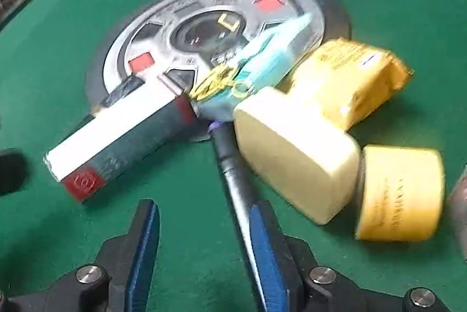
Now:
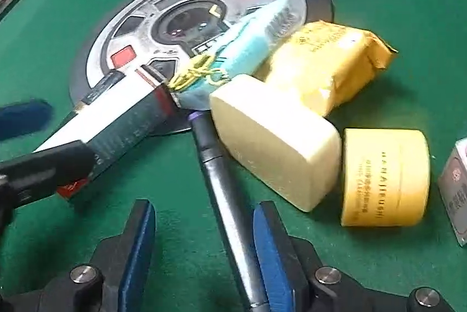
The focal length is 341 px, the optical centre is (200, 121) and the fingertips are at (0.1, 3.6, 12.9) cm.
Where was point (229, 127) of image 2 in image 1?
[252, 139]
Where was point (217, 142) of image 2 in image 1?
[236, 152]
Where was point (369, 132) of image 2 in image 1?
[387, 149]
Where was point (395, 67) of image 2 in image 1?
[411, 87]
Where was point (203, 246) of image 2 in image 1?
[220, 253]
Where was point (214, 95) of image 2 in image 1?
[239, 108]
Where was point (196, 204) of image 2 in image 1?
[213, 212]
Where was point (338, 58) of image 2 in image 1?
[359, 77]
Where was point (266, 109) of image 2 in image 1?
[291, 123]
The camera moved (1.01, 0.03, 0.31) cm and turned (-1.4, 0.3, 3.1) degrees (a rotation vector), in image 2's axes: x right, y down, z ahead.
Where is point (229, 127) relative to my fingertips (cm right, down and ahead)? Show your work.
Same point in image 1: (252, 139)
Lens distortion: small
Without the rotation = (252, 139) rotated by (1.4, -0.3, -3.1) degrees = (251, 128)
Disparity in x = 251 − 229 = 22 px
Pixels from centre = 251 − 200 = 51 px
Depth = (focal length × move right − pixels from centre × move ahead) / disparity = (341 × 1.01 − 51 × 0.31) / 22 = (344.41 − 15.81) / 22 = 328.6 / 22 = 14.9 cm
Right of the camera = (x − centre x) × depth / focal length = (229 − 200) × 14.9 / 341 = 1.3 cm
Down from the camera = (y − centre y) × depth / focal length = (127 − 121) × 14.9 / 341 = 0.3 cm
Offset = (right, down, depth) − fingertips = (1.3, 0.3, 14.9) − (0.1, 3.6, 12.9) = (1.2, -3.3, 2.0) cm
Between the fingers? no
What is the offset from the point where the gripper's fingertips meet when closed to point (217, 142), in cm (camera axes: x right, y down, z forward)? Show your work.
Same point in image 1: (236, 152)
Lens distortion: small
Without the rotation = (236, 152) rotated by (1.4, -0.3, -3.1) degrees = (236, 142)
Disparity in x = 236 − 217 = 19 px
Pixels from centre = 236 − 200 = 36 px
Depth = (focal length × move right − pixels from centre × move ahead) / disparity = (341 × 1.01 − 36 × 0.31) / 19 = (344.41 − 11.16) / 19 = 333.25 / 19 = 17.5 cm
Right of the camera = (x − centre x) × depth / focal length = (217 − 200) × 17.5 / 341 = 0.9 cm
Down from the camera = (y − centre y) × depth / focal length = (142 − 121) × 17.5 / 341 = 1.1 cm
Offset = (right, down, depth) − fingertips = (0.9, 1.1, 17.5) − (0.1, 3.6, 12.9) = (0.8, -2.5, 4.6) cm
Between the fingers? no
